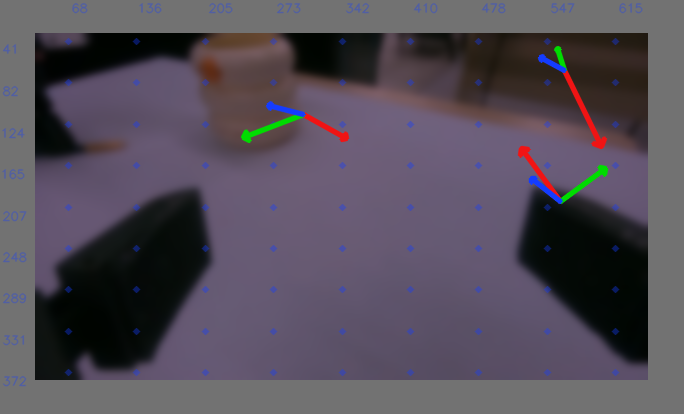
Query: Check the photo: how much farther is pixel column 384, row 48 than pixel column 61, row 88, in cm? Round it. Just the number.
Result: 299
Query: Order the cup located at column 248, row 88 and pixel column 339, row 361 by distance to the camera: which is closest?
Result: pixel column 339, row 361
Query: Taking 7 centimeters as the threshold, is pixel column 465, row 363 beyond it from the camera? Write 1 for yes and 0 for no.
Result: 1
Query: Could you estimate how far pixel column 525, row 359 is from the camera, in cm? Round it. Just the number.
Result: 16
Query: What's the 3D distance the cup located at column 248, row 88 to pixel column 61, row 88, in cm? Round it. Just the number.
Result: 41
